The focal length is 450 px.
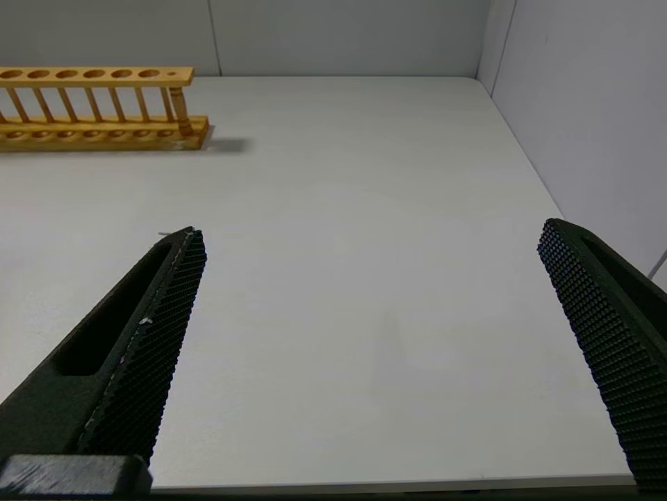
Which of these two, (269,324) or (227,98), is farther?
(227,98)

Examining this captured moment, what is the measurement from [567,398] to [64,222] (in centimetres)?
44.8

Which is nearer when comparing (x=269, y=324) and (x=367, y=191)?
(x=269, y=324)

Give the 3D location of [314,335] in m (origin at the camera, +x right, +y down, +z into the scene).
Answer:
(-0.014, 0.063, 0.337)

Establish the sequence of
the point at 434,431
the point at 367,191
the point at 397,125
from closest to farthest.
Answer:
the point at 434,431, the point at 367,191, the point at 397,125

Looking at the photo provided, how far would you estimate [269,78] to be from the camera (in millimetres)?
763

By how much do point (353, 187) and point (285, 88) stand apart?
0.312m

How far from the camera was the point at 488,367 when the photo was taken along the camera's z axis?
331mm

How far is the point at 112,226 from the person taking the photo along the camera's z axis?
1.394 ft

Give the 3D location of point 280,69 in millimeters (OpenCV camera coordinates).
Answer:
(-89, -301, 761)

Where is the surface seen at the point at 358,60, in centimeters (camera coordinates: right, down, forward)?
(4.1, -31.6, 75.8)

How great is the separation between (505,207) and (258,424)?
36.7cm

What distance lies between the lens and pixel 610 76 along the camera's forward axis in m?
0.426

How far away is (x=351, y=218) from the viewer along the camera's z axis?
470 millimetres

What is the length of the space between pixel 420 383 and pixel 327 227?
7.72 inches

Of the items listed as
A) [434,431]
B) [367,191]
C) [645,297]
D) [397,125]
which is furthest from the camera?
[397,125]

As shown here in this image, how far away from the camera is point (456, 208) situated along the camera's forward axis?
0.496m

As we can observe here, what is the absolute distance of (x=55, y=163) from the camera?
0.517 metres

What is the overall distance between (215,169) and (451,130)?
0.333m

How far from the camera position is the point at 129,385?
0.076 meters

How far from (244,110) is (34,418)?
0.655 meters

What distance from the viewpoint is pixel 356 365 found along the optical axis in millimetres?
318

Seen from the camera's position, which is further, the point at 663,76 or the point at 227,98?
the point at 227,98
